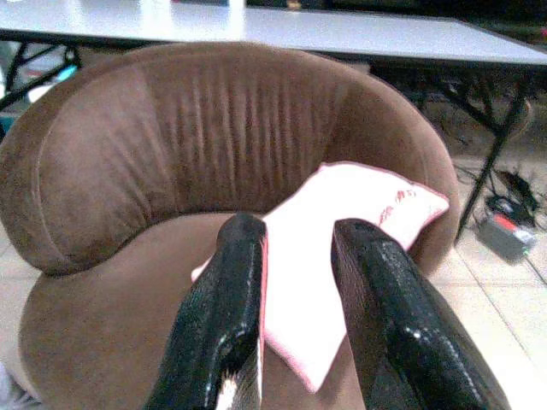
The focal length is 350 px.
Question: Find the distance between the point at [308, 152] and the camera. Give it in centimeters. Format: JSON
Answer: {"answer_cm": 75.0}

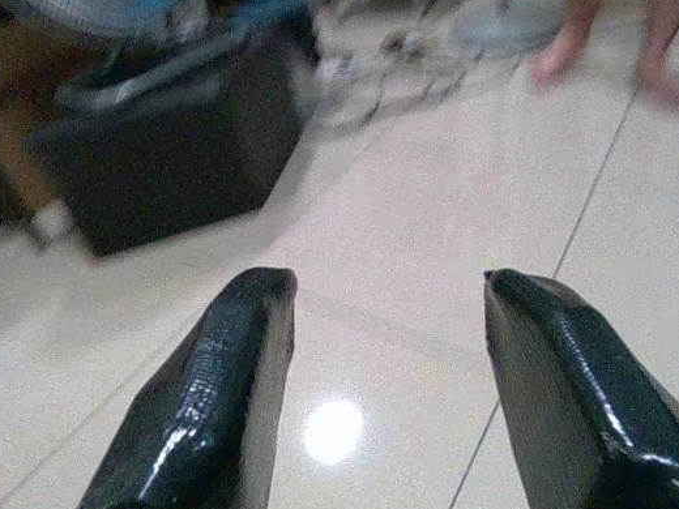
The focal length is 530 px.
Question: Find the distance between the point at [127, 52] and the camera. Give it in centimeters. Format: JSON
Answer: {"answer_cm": 105.9}

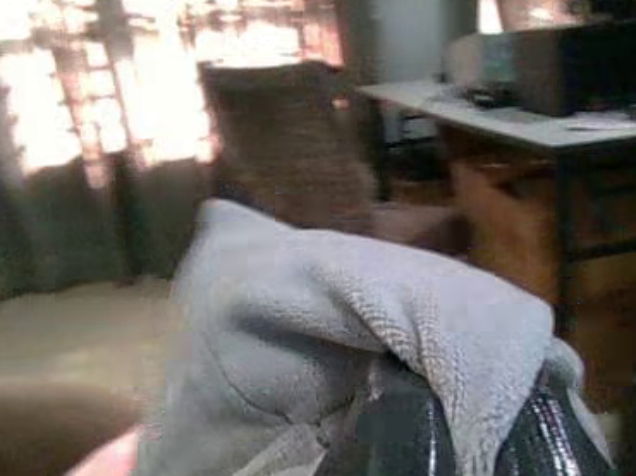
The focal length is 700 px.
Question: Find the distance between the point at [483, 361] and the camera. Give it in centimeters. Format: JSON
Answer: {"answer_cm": 7.7}

